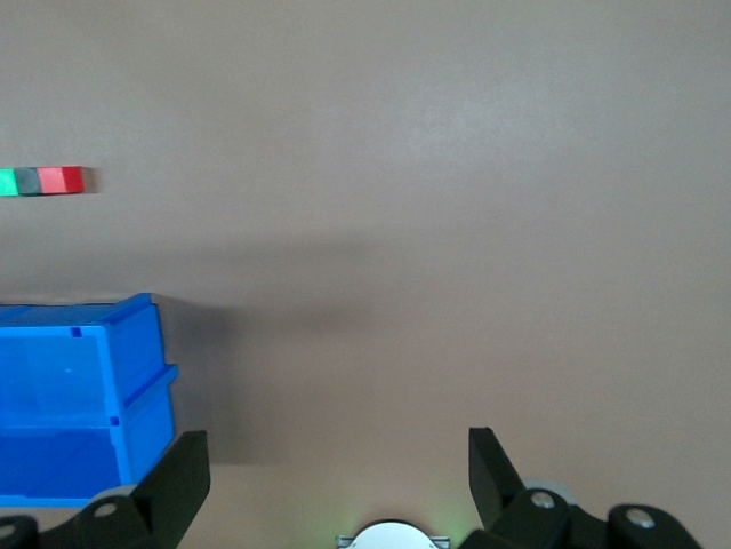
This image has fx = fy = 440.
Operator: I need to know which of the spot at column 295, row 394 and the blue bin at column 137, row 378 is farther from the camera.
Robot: The spot at column 295, row 394.
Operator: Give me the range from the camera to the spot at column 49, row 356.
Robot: 692 millimeters.
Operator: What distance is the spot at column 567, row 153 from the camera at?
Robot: 576 millimeters.
